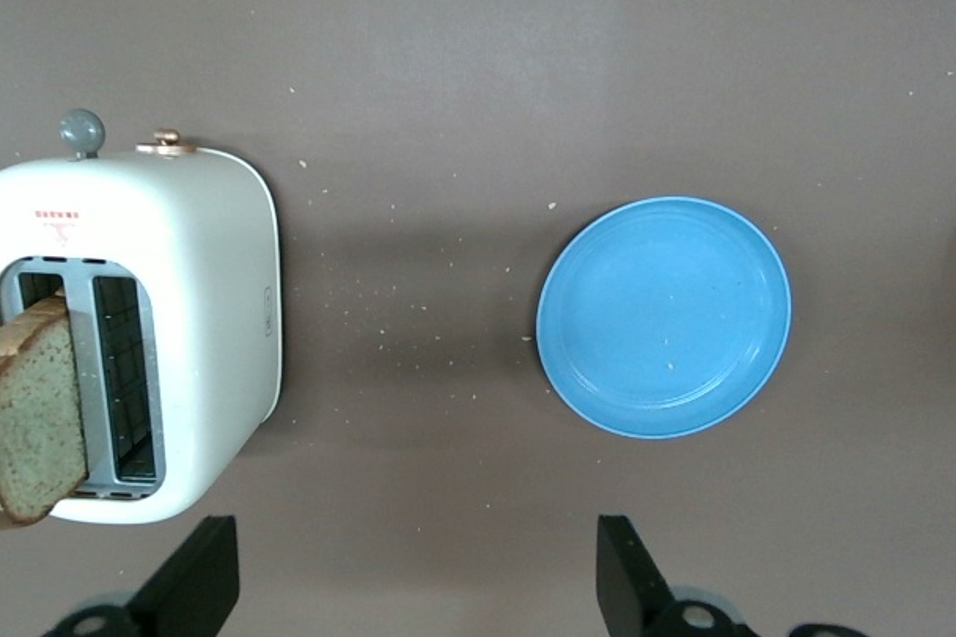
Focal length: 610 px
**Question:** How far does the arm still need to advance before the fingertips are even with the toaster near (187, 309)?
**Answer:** About 7.2in.

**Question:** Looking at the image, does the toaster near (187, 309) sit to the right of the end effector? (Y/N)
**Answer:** N

